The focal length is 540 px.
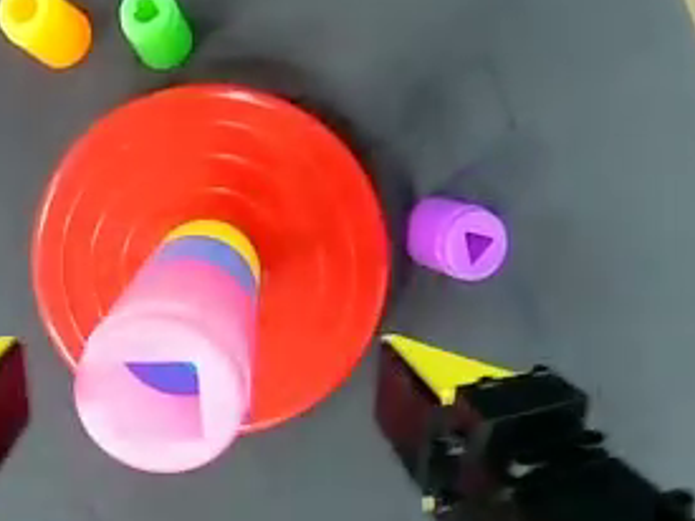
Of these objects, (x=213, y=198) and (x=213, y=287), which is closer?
(x=213, y=287)

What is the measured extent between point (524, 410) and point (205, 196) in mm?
181

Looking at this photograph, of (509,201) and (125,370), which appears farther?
(509,201)

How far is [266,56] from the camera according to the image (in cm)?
24.6

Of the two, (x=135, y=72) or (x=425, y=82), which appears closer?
(x=135, y=72)

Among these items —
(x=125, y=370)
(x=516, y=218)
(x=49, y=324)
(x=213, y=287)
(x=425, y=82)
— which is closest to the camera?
(x=125, y=370)

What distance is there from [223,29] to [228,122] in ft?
0.18

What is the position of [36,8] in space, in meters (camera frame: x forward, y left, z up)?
(0.179, 0.129, 0.105)

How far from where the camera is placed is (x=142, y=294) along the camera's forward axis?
113 millimetres

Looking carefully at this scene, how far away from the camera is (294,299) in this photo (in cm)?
24.3

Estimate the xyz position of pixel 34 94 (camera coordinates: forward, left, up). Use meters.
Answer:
(0.225, 0.156, 0.080)

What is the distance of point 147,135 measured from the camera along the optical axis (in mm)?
220

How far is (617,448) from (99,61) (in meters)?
0.41

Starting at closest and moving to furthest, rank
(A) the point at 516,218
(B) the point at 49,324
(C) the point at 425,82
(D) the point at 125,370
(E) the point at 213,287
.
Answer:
(D) the point at 125,370
(E) the point at 213,287
(B) the point at 49,324
(C) the point at 425,82
(A) the point at 516,218

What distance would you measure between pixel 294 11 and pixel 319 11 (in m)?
0.01

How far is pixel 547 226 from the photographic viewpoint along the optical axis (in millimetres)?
290

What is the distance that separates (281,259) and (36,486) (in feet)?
0.67

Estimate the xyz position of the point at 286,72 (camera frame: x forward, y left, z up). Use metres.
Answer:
(0.249, 0.028, 0.092)

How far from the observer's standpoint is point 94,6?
0.735 feet

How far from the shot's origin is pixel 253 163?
0.23 meters

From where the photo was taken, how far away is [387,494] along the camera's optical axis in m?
0.30

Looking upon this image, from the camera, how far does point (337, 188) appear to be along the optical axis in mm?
241

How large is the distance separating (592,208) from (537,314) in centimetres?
6.9
